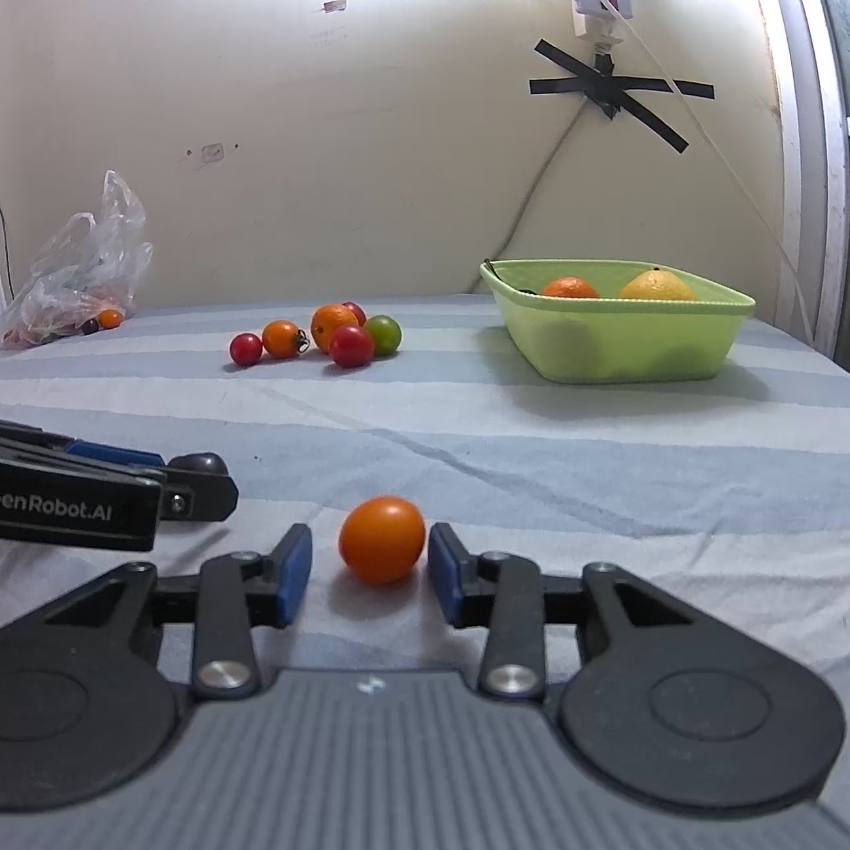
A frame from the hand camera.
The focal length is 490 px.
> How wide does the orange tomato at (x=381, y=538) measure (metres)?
0.024m.
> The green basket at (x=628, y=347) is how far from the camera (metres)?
0.244m.
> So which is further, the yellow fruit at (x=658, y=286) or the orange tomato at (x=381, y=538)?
The yellow fruit.
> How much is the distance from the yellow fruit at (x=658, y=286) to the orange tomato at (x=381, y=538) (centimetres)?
23.5cm.
